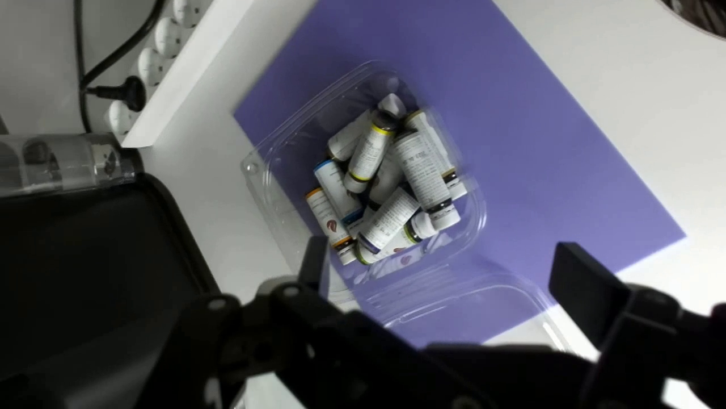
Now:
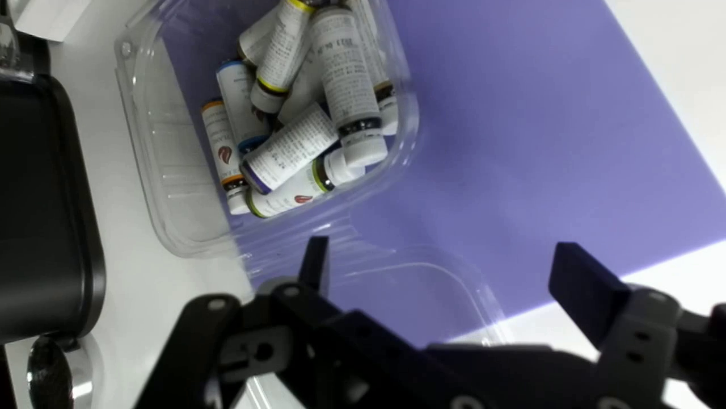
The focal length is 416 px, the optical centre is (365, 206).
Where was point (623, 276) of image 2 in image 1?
[621, 268]
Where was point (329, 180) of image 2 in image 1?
[416, 235]
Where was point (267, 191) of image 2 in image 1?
[378, 251]
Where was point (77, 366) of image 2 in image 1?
hidden
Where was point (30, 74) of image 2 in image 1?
[132, 173]
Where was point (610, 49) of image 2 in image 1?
[590, 133]
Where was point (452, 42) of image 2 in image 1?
[484, 133]
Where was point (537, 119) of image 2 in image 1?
[551, 178]
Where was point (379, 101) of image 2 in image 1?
[446, 184]
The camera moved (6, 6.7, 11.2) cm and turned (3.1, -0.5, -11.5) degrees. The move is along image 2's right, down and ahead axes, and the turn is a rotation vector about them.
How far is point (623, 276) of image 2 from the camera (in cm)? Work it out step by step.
Same point in image 1: (621, 268)
Lens distortion: small
Without the rotation = (621, 268) rotated by (-3.1, 0.5, 11.5) degrees = (609, 343)
Disparity in y = 343 - 276 = 67 px
Pixels from centre = 343 - 206 = 137 px
Depth = (focal length × move down - pixels from centre × move ahead) / disparity = (416 × 6.7 - 137 × 11.2) / 67 = (2787.2 - 1534.4) / 67 = 1252.8 / 67 = 18.7 cm
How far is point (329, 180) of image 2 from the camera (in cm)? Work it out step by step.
Same point in image 1: (416, 235)
Lens distortion: small
Without the rotation = (416, 235) rotated by (-3.1, 0.5, 11.5) degrees = (411, 268)
Disparity in y = 268 - 180 = 88 px
Pixels from centre = 268 - 206 = 62 px
Depth = (focal length × move down - pixels from centre × move ahead) / disparity = (416 × 6.7 - 62 × 11.2) / 88 = (2787.2 - 694.4) / 88 = 2092.8 / 88 = 23.8 cm
